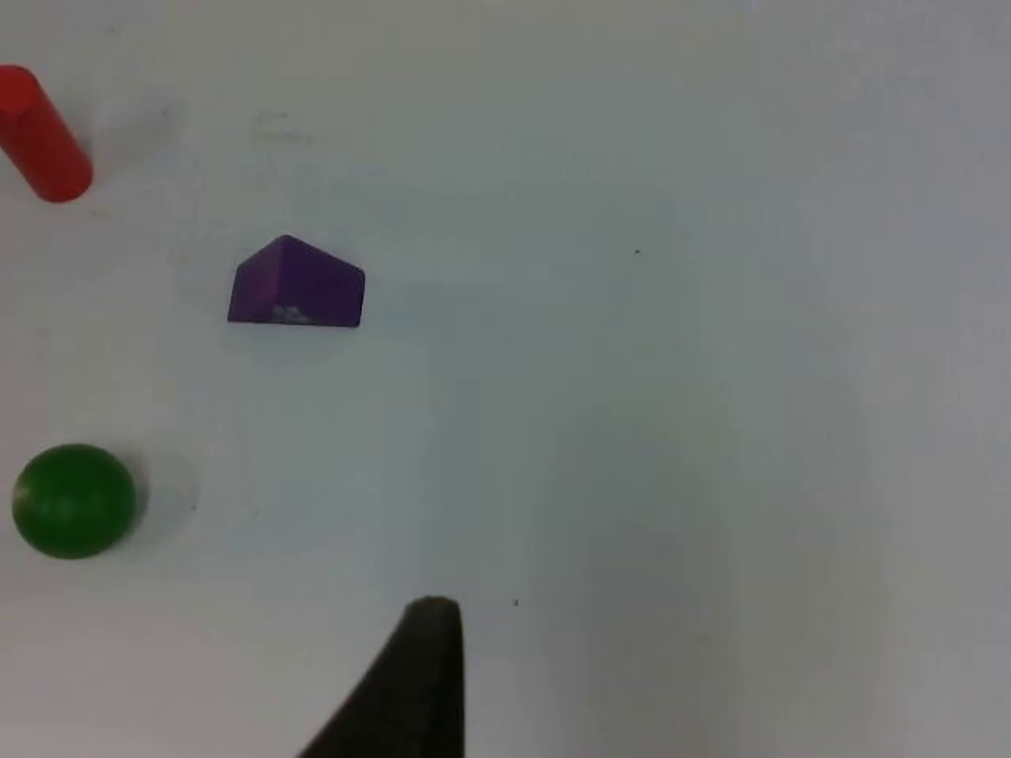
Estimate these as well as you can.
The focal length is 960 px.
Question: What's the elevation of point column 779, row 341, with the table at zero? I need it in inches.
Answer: 0.0 inches

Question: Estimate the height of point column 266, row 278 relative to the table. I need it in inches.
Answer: 1.0 inches

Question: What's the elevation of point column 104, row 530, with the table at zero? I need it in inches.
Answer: 0.9 inches

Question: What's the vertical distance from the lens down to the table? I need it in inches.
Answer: 15.0 inches

